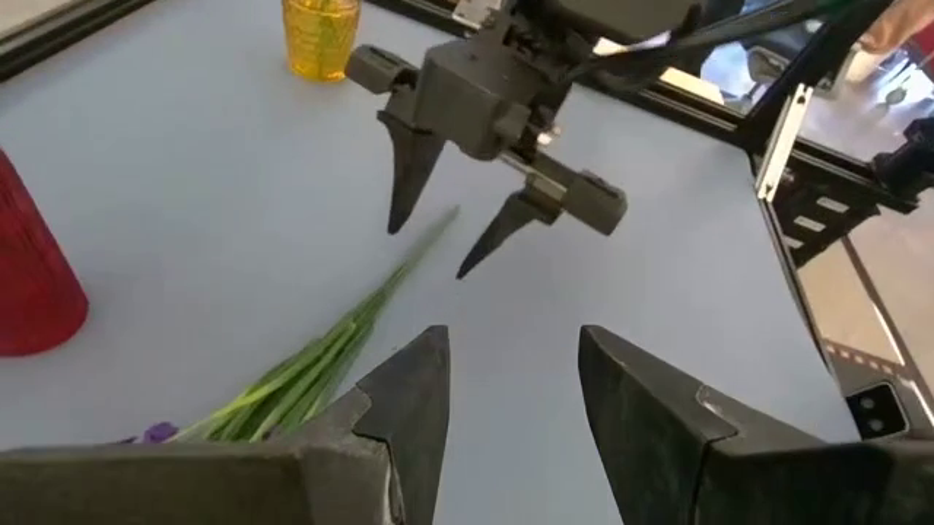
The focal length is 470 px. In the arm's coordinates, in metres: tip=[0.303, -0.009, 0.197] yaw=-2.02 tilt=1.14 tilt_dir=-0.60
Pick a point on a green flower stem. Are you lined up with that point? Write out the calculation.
Green flower stem: at (343, 341)
Spot straight below the gripper: below the image
Error right in the image ≈ -0.038 m
Error up in the image ≈ 0.116 m
Image right, in the arm's axes = (cos(yaw), sin(yaw)) = (cos(-2.02), sin(-2.02)) = (-0.434, -0.901)
Image up, in the arm's axes = (-sin(yaw), cos(yaw)) = (0.901, -0.434)
Move = error right · image right + error up · image up = -0.038 · (-0.434, -0.901) + 0.116 · (0.901, -0.434) = (0.121, -0.016) m
New position = tip + move = (0.303, -0.009) + (0.121, -0.016) = (0.424, -0.025) m
Length of the move = √(0.121² + (-0.016)²) = 0.122 m
Lined up (within 0.02 m)? 0.122 ≥ 0.02, so no
